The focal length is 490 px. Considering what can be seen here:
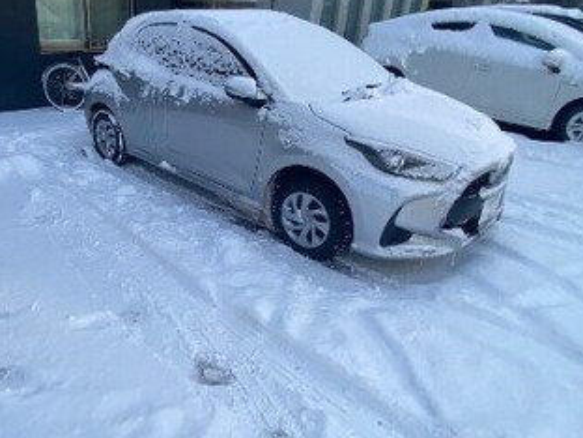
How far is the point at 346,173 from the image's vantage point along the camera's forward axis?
3.38m

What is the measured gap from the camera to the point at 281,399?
2.41 m

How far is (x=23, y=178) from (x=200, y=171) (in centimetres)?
192

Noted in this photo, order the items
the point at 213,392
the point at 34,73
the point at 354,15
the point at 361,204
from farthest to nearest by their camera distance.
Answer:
the point at 354,15 → the point at 34,73 → the point at 361,204 → the point at 213,392

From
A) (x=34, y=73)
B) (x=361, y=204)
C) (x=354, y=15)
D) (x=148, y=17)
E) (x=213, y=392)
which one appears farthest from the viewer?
(x=354, y=15)

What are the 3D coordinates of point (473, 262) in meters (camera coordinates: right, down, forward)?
(1.29, 0.32, 3.92)

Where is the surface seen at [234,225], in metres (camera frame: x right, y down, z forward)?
(-0.49, 0.05, 4.05)

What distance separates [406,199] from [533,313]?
1.05 m

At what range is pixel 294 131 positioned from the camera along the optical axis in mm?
3553

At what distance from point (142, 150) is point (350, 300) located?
102 inches

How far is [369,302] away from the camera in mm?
3256

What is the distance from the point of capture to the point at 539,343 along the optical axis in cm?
312

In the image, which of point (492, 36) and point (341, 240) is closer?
point (341, 240)

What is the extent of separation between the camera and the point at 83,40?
7.85m

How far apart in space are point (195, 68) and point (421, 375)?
2.93m

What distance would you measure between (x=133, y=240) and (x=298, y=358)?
5.44ft

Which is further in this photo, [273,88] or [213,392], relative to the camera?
[273,88]

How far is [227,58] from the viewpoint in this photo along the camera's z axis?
392cm

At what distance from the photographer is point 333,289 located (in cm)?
336

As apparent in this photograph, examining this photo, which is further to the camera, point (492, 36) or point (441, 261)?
point (492, 36)

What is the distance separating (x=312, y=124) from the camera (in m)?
3.50

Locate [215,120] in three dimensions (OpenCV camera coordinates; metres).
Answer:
(-0.63, -0.81, 3.96)

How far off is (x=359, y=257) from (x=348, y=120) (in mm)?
1029
